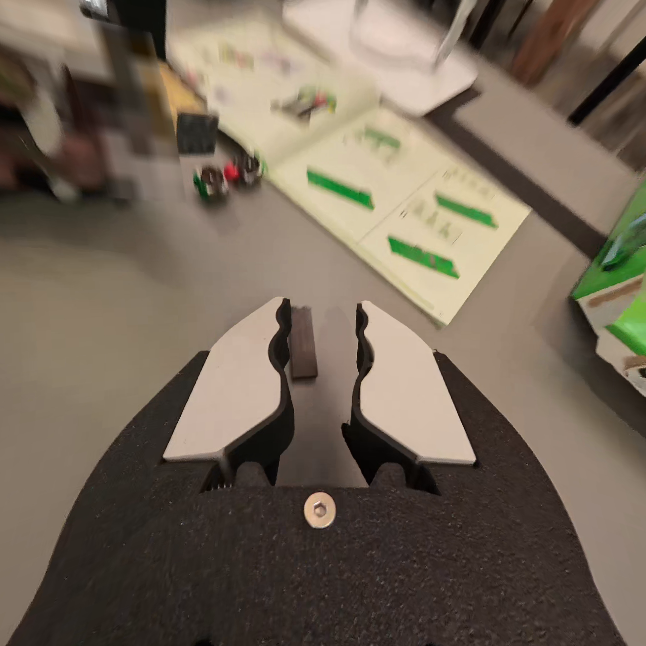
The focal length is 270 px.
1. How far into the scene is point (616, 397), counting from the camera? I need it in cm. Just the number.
21.6
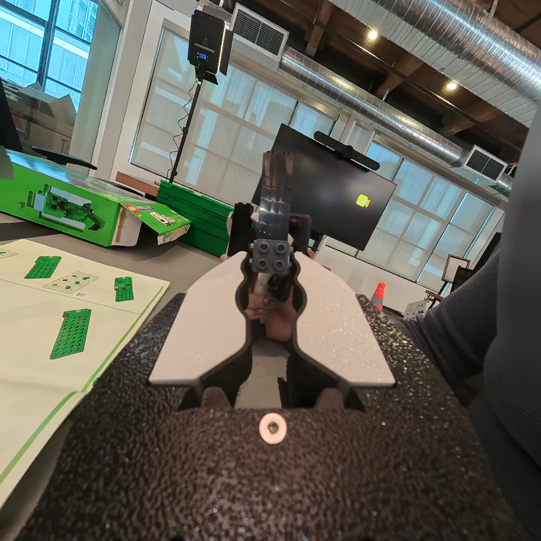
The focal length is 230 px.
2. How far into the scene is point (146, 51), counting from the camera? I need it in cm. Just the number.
339.6
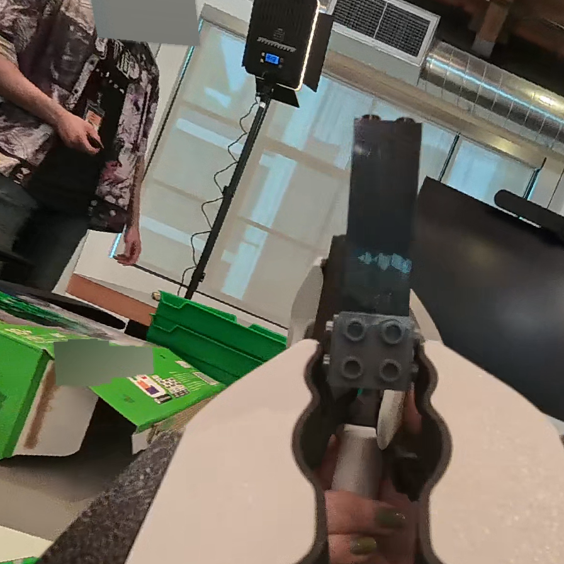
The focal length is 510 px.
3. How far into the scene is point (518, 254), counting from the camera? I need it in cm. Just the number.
279.1
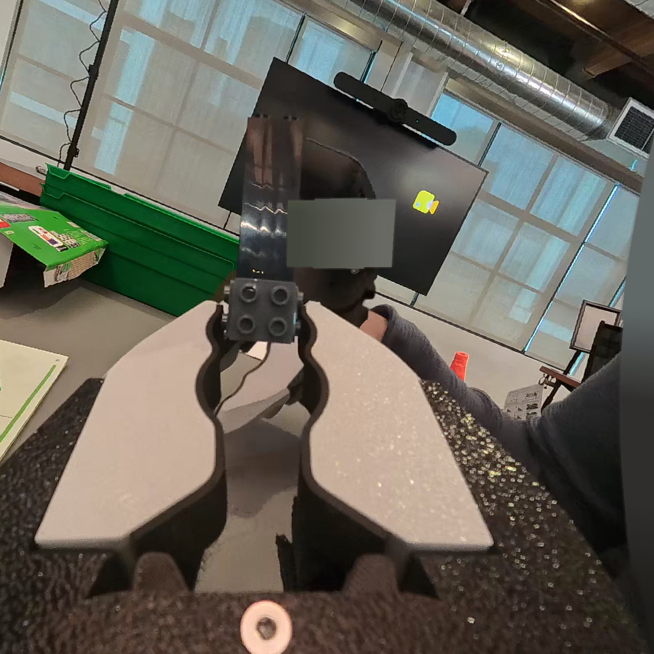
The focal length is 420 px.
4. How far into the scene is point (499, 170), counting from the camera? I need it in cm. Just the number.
474.2
